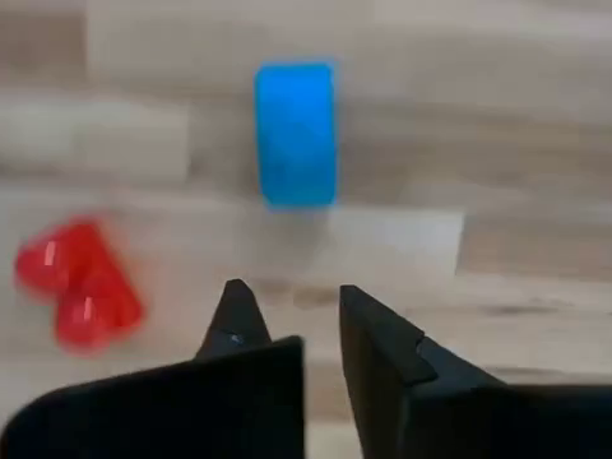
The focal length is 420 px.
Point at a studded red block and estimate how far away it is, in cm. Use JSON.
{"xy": [68, 267], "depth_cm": 19.7}
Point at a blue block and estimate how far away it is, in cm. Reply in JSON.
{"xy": [291, 84], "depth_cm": 16.8}
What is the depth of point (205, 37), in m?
0.199
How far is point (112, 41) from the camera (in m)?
0.200
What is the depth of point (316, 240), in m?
0.223
